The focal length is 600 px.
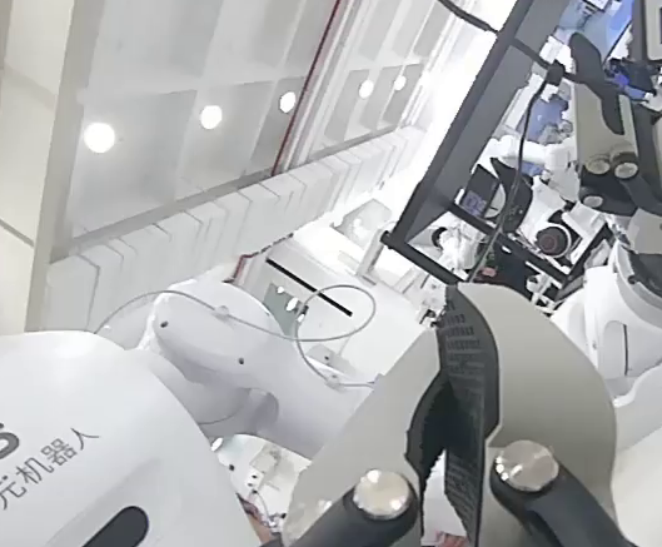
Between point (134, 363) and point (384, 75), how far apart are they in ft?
17.328

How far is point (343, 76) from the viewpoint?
4.976 meters

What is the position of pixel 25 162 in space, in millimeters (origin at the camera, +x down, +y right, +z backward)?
(-510, -1394, -3134)

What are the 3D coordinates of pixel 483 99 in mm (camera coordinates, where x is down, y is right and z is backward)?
(-260, 222, -889)

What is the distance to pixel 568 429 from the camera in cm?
8.4

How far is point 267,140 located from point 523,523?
5.066 meters

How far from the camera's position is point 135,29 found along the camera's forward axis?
3.450m

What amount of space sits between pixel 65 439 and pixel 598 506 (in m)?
0.344

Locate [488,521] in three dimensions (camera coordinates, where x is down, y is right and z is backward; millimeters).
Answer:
(33, 20, -79)

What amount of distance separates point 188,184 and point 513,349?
4.630 metres

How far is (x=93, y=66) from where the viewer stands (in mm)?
3372

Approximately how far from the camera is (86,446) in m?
0.365

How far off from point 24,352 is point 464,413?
0.377 metres

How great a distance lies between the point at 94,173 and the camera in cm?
380.0

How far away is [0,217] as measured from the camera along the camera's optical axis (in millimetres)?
3284

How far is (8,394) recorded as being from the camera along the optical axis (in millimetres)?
378

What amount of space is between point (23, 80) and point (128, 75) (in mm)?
684

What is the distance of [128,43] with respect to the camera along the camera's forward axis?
346.6 cm
